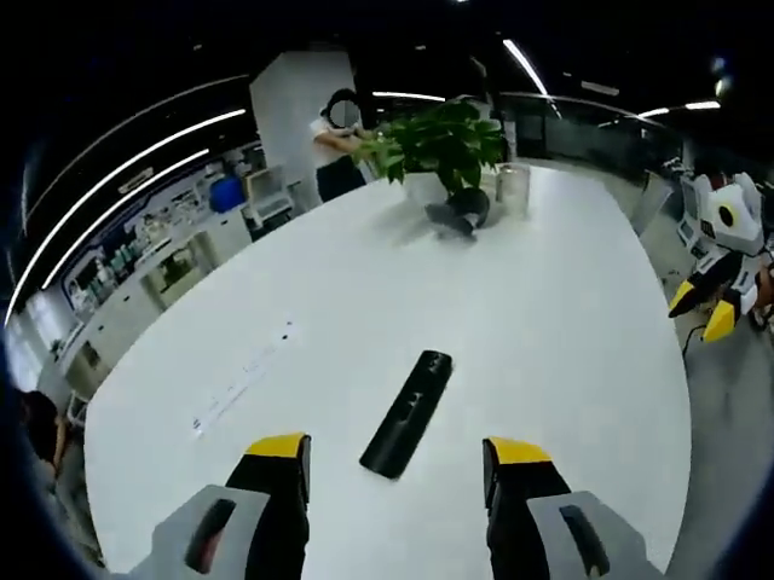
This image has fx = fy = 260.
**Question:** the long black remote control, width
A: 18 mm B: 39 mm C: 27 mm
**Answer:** B

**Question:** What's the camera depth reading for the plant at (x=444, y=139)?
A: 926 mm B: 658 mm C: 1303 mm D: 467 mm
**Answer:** D

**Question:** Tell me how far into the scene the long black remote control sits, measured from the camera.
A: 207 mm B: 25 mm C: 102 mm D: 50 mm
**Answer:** A

